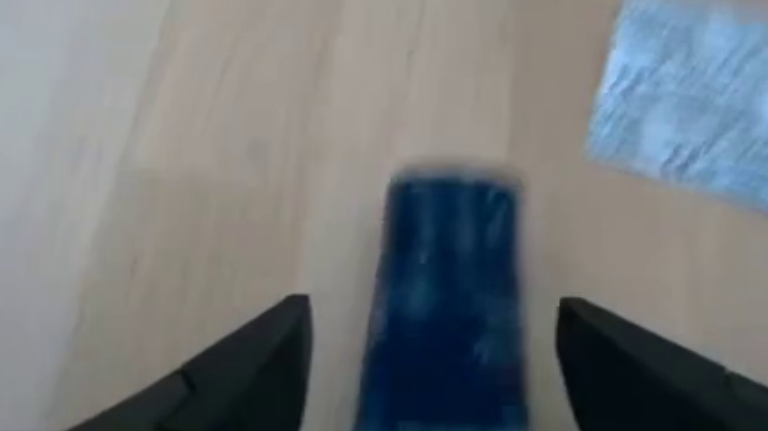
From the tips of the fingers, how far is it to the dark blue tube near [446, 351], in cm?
1.6 centimetres
